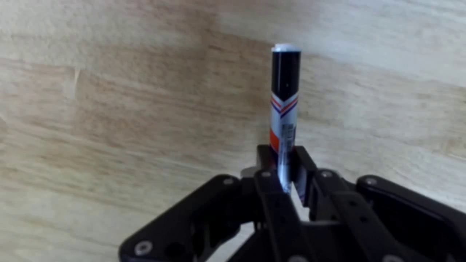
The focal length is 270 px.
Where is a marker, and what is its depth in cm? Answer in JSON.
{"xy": [285, 52], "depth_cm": 14.0}
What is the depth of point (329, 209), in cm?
10.3
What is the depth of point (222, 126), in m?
0.214
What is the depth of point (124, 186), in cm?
22.8
